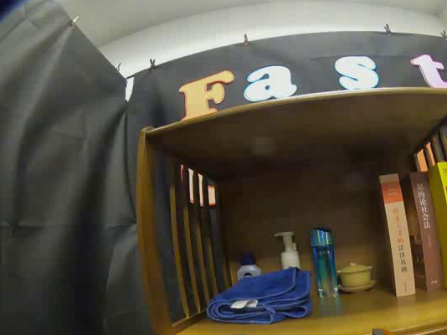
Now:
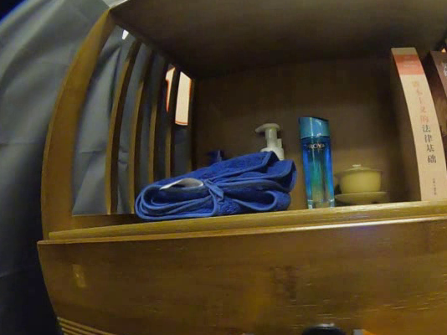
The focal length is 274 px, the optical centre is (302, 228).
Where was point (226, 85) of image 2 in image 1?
[248, 196]
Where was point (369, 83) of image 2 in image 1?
[360, 193]
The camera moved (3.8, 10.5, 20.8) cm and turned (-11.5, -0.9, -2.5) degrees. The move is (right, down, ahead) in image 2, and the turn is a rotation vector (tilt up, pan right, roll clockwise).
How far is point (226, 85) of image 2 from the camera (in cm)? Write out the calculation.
Same point in image 1: (248, 196)
Lens distortion: too large to triangulate
Depth by eye ≈ 51.9 cm
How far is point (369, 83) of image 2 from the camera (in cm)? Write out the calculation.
Same point in image 1: (360, 193)
Lens distortion: too large to triangulate
Depth by eye ≈ 49.0 cm
